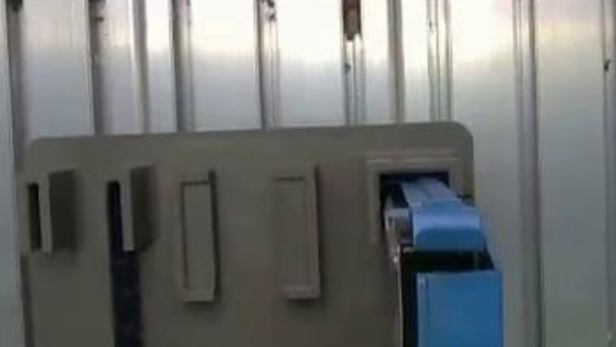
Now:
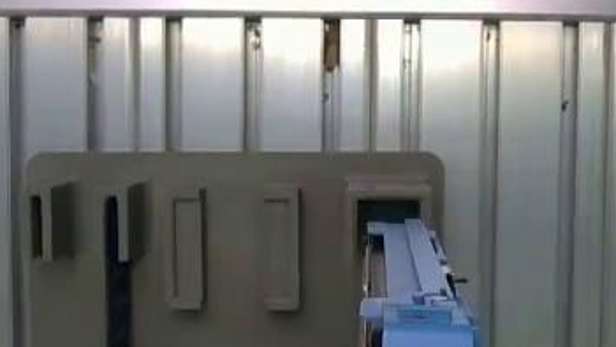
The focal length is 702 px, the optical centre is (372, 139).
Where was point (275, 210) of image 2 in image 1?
[290, 190]
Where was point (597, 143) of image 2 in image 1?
out of view
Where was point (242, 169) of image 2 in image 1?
[253, 148]
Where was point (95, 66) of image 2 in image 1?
[99, 46]
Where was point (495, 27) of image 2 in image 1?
out of view
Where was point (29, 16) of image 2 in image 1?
out of view
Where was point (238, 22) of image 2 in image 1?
out of view
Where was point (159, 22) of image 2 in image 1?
out of view
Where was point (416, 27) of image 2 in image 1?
out of view
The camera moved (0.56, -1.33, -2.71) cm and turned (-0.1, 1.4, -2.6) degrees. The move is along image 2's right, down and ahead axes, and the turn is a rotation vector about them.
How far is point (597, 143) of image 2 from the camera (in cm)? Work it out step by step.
Same point in image 1: out of view, so can't triangulate
Depth ≈ 35.4 cm
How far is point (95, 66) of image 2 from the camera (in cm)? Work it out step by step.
Same point in image 1: (99, 46)
Lens distortion: small
With the camera's turn undone = (99, 46) rotated by (0.1, -1.4, 2.6) degrees = (84, 31)
Shift in y = 31 − 66 = -35 px
Pixels from centre = 31 − 139 = -108 px
Depth = (focal length × move down − pixels from centre × move ahead) / shift = (702 × (-1.33) − (-108) × (-2.71)) / (-35) = (-933.66 − 292.68) / (-35) = -1226.34 / (-35) = 35.0 cm
